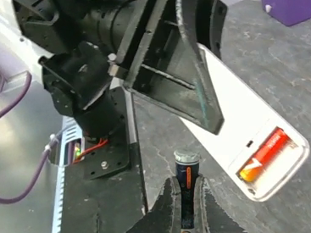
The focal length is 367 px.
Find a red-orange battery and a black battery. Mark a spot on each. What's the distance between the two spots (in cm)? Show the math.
Red-orange battery: at (263, 154), depth ≈ 24.6 cm
Black battery: at (185, 184), depth ≈ 13.2 cm
Gap across the image ≈ 5.1 cm
Depth gap = 24.6 - 13.2 = 11.4 cm
Straight-line distance = sqrt(gap across the image^2 + depth gap^2) = sqrt(5.1^2 + 11.4^2) = 12.5 cm
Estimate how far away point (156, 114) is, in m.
0.58
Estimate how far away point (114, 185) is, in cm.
49.3
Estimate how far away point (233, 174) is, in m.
0.25
